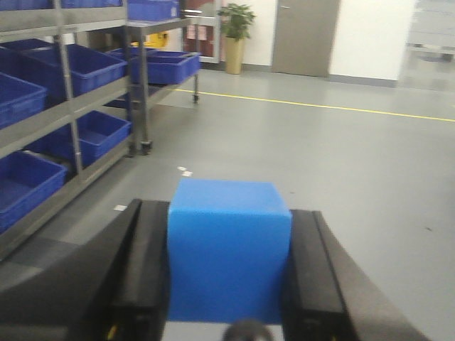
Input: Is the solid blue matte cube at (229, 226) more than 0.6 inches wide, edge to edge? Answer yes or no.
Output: yes
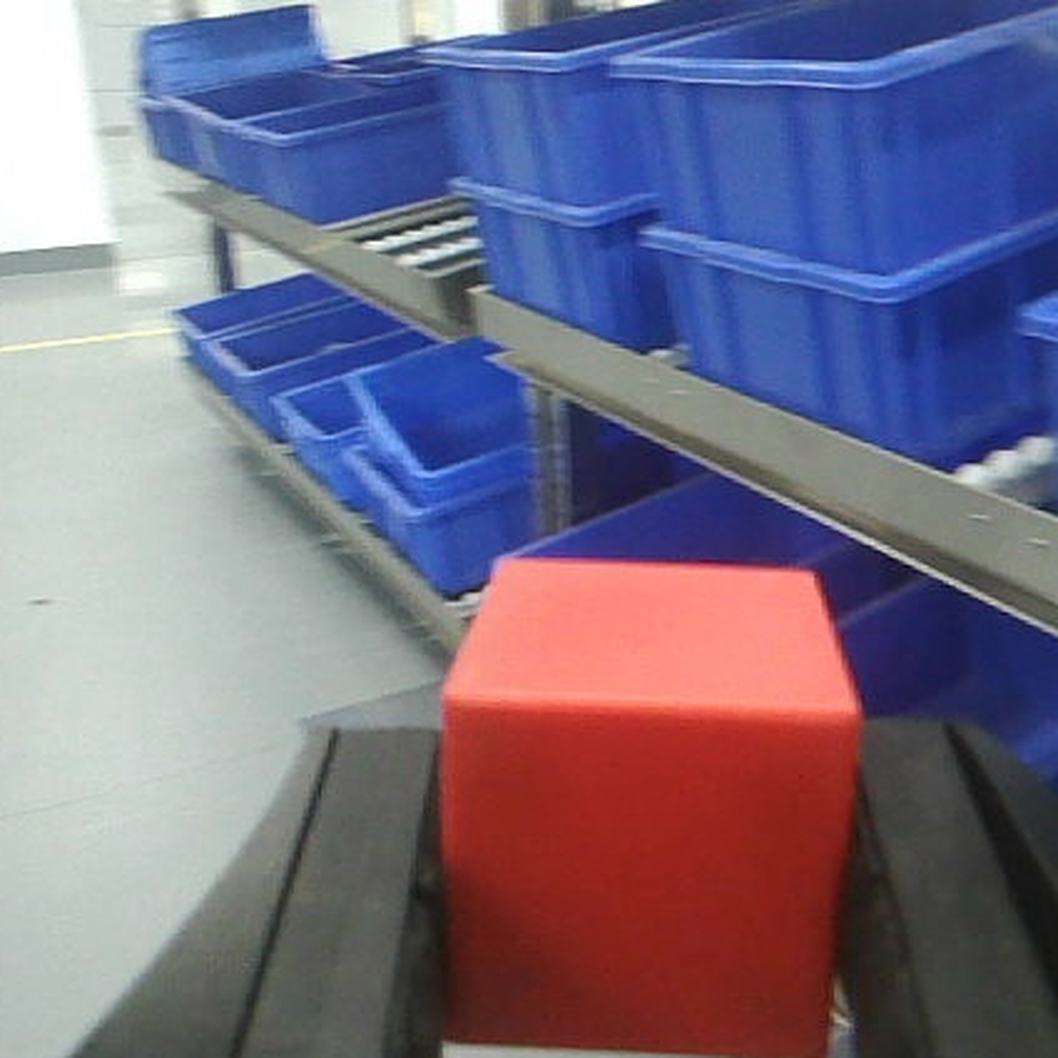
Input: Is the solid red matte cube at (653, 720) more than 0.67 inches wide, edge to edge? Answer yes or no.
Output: yes
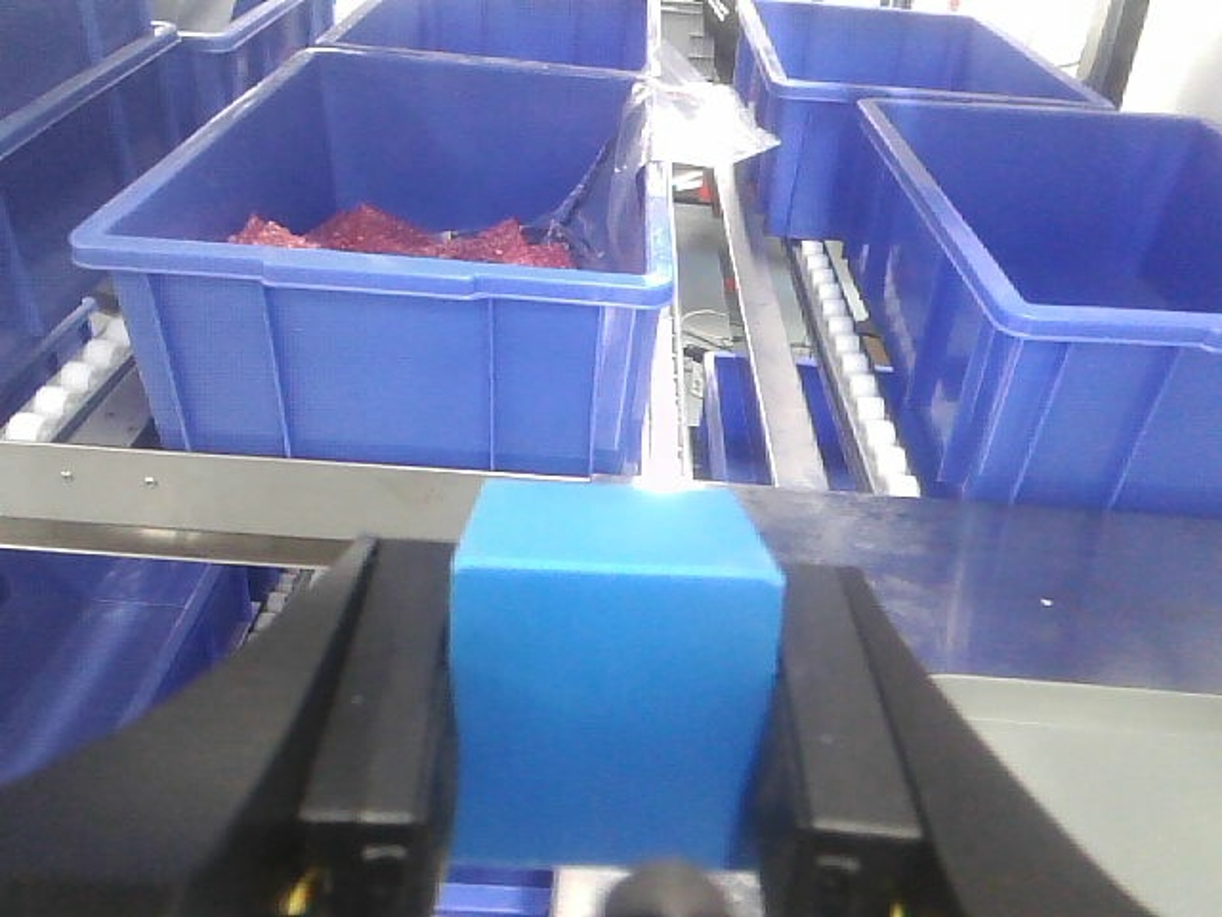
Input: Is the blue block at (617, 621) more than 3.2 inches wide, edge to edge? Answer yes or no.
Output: no
